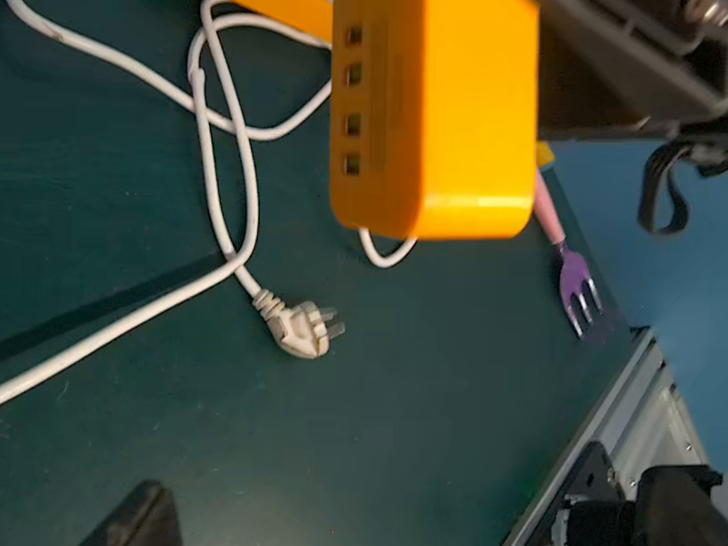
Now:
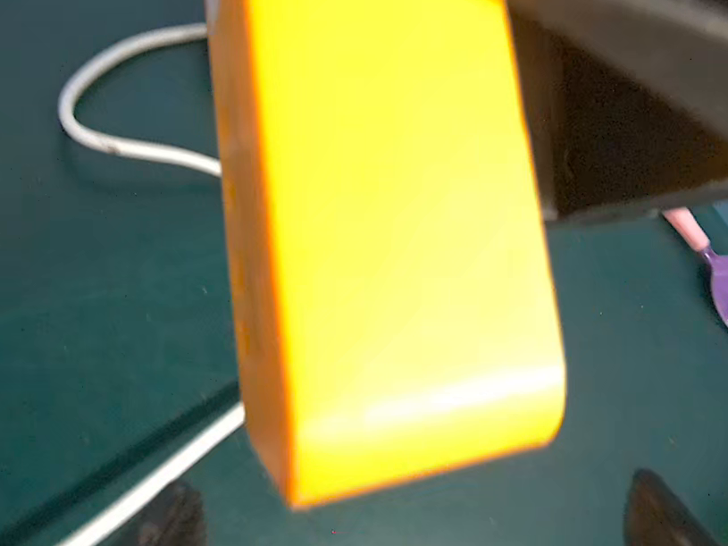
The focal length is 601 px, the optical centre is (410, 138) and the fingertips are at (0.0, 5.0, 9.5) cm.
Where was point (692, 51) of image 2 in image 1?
[620, 59]
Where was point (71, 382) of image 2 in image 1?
out of view
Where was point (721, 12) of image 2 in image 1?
[639, 44]
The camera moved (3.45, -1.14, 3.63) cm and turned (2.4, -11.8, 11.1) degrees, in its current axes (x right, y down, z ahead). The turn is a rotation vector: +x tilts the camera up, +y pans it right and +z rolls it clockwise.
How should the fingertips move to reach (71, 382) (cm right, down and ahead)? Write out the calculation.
Match in image 1: out of view, so can't triangulate
Depth ≈ 29.1 cm
Right of the camera ≈ -16.4 cm
Down from the camera ≈ 11.0 cm
Offset = (right, down, depth) - fingertips = (-16.4, 11.0, 29.1) - (0.0, 5.0, 9.5) = (-16.4, 6.0, 19.6) cm
Between the fingers? no
